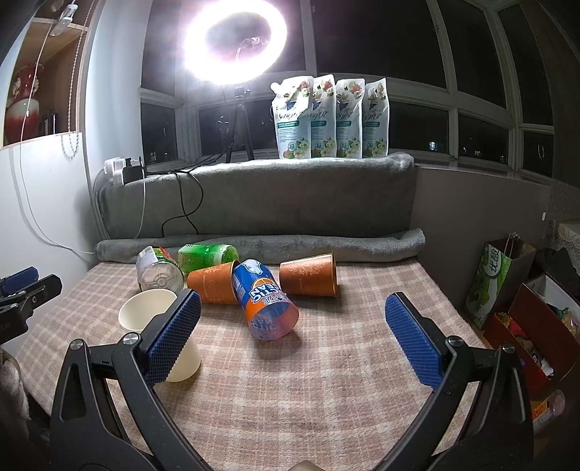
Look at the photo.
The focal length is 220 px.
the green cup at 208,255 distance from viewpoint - 38 centimeters
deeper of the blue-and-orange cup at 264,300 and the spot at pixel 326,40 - the spot at pixel 326,40
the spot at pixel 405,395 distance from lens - 16 centimeters
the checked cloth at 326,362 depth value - 22 centimeters
